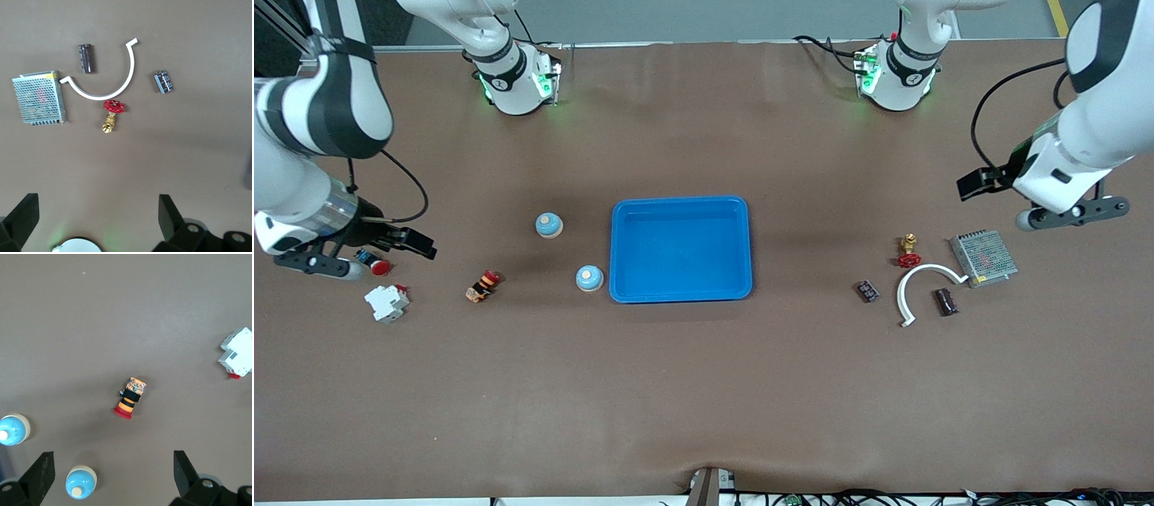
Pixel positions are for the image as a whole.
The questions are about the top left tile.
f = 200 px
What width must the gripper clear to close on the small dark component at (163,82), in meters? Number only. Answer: 0.031
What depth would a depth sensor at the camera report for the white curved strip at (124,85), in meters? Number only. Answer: 0.469
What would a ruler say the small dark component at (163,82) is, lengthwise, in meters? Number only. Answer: 0.048
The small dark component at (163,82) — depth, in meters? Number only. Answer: 0.455
